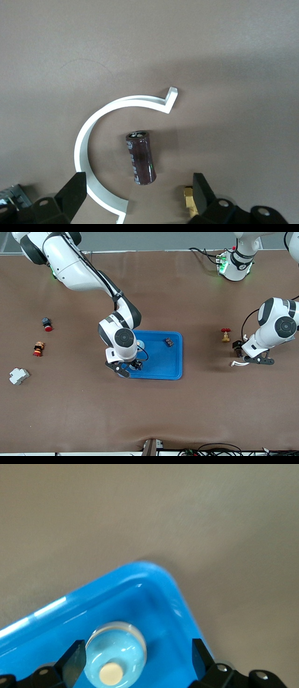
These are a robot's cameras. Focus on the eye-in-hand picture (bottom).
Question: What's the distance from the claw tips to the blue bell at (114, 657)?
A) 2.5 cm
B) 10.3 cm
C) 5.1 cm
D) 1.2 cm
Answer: A) 2.5 cm

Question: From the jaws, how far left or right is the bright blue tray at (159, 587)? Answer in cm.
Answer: Right: 1.9 cm

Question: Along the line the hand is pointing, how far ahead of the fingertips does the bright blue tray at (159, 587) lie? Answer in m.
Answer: 0.010 m

